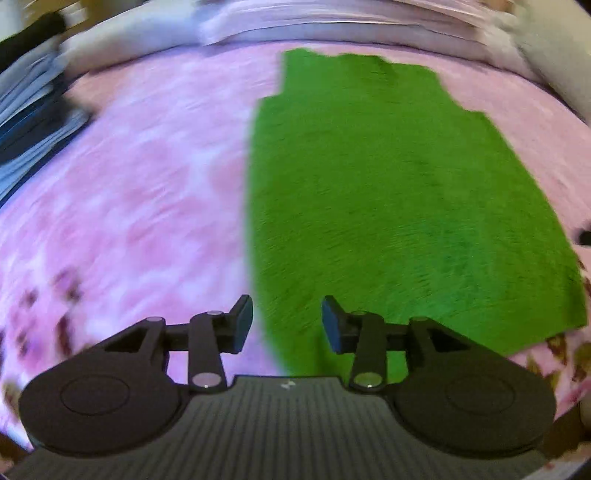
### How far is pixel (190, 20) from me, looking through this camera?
18.6 in

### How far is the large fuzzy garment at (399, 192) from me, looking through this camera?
9.3 in

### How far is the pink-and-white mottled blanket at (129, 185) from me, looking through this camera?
10.7 in

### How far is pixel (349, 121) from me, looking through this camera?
12.0 in

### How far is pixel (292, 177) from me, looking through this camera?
10.0 in

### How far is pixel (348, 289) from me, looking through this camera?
7.3 in

